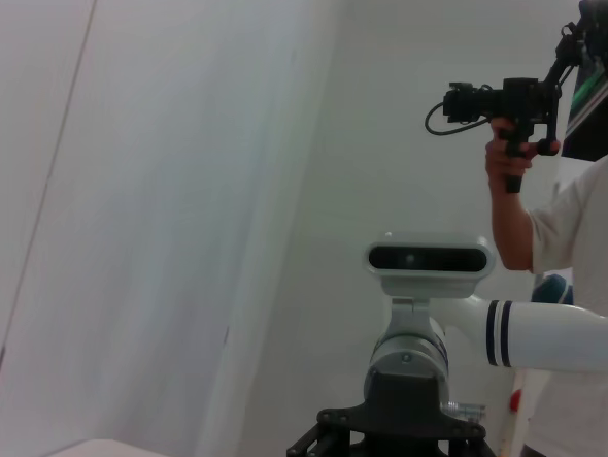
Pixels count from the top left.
In camera coordinates, the person @ column 584, row 287 has a depth of 100 centimetres.
In camera coordinates, the point at column 254, row 434 has a depth of 158 centimetres.
In camera coordinates, the point at column 578, row 246 has a depth of 102 centimetres.
In camera coordinates, the point at column 197, row 337 has a depth of 117 centimetres.
In camera coordinates, the point at column 337, row 87 has a depth of 160 centimetres.
In camera coordinates, the point at column 146, row 252 has a depth of 89 centimetres.
